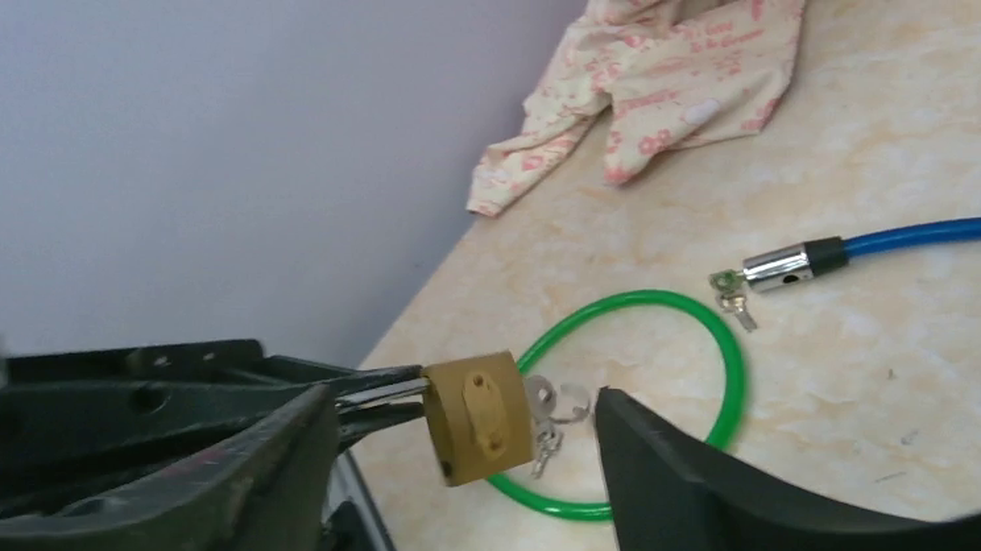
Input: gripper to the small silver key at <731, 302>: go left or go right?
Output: From the hand's current position, the small silver key at <731, 302> is to the right.
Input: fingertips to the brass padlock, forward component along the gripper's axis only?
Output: Projected onto the approach axis, the distance from the fingertips to the brass padlock comes to 12 mm.
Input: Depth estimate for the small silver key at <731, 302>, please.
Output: Along the camera's viewing axis, the small silver key at <731, 302> is 409 mm out.
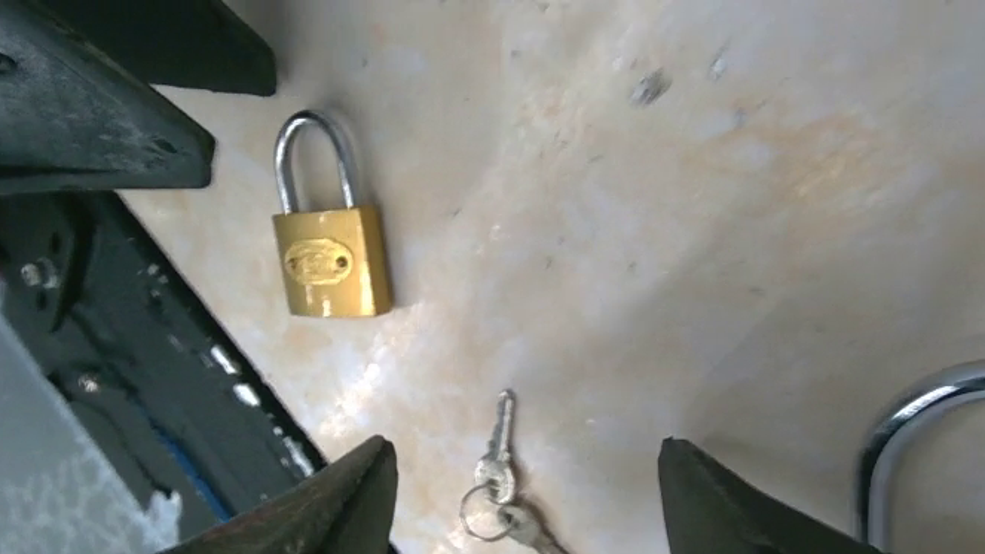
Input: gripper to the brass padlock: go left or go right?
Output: From the hand's current position, the brass padlock is to the left.
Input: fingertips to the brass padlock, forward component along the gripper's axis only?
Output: Projected onto the approach axis, the distance from the fingertips to the brass padlock comes to 60 mm.
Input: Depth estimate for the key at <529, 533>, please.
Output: Along the camera's viewing axis, the key at <529, 533> is 187 mm out.
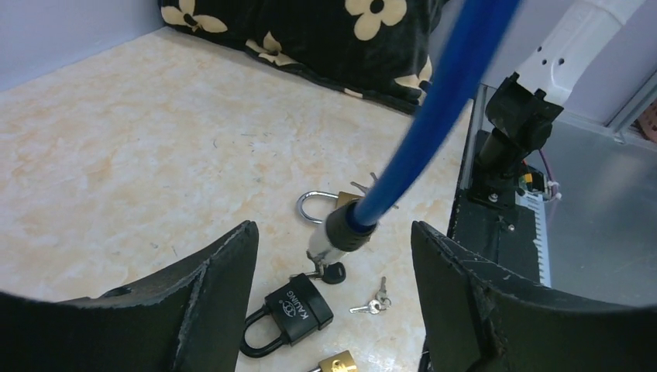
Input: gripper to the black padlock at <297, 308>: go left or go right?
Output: From the hand's current position, the black padlock at <297, 308> is to the left.
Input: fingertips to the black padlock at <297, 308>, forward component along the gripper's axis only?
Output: Projected onto the approach axis, the distance from the fingertips to the black padlock at <297, 308> comes to 37 mm.
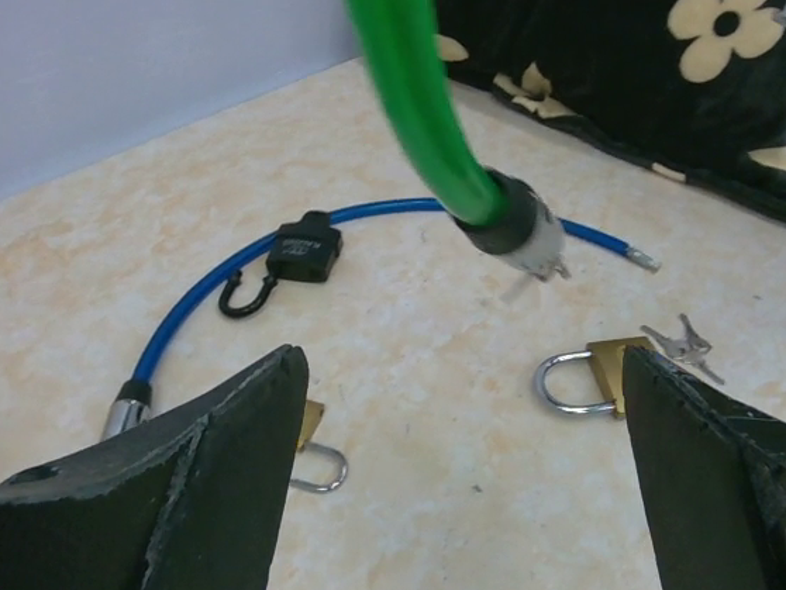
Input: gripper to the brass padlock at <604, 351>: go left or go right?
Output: From the hand's current position, the brass padlock at <604, 351> is to the right.
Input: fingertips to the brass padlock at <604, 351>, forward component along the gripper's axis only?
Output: Projected onto the approach axis, the distance from the fingertips to the brass padlock at <604, 351> comes to 179 mm.
